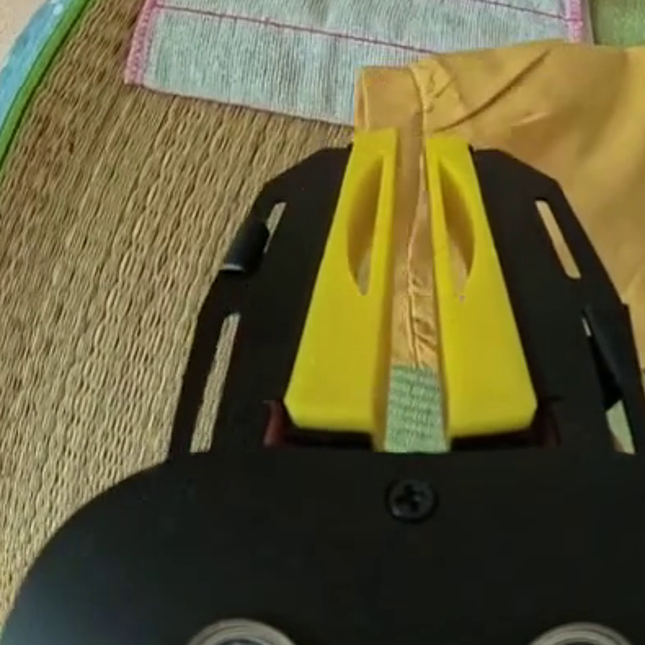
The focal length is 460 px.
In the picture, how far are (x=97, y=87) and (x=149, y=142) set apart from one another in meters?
0.072

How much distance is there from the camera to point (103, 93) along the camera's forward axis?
1.066 ft

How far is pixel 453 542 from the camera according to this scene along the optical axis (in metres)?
0.054

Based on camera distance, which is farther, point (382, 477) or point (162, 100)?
point (162, 100)

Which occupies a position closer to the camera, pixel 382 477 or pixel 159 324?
pixel 382 477

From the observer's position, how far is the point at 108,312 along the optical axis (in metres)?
0.342

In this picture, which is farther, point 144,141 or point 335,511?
point 144,141

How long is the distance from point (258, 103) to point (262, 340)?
0.963ft

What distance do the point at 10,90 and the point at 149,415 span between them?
286 mm

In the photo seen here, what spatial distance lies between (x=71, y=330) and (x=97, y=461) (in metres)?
0.103

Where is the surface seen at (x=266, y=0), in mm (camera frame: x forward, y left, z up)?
(300, 54, 245)

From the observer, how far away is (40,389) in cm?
34.7

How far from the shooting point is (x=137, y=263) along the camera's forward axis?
1.114 ft

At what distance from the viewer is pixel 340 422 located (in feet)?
0.237

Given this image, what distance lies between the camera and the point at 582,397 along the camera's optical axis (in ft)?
0.217

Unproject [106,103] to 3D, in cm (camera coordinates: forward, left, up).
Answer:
(32.6, 18.3, 15.9)

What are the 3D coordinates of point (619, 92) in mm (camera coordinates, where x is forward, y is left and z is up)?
(303, -258, 184)

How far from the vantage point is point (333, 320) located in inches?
3.22

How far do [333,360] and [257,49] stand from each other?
12.37 inches

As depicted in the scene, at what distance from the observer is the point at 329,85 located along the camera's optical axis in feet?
1.047

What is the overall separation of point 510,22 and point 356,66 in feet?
0.473
